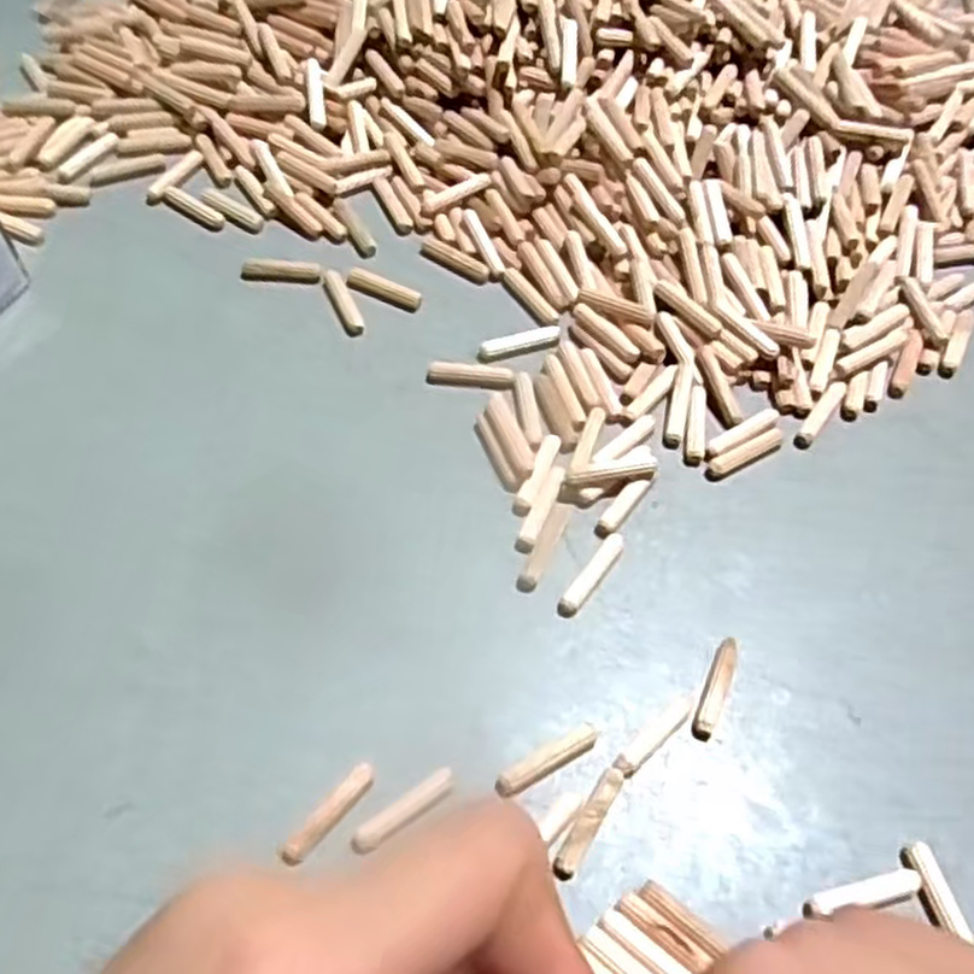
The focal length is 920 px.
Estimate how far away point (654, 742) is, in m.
0.251
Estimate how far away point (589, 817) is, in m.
0.239
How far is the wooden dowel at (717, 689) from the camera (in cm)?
26.0
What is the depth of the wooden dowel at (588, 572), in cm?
27.9
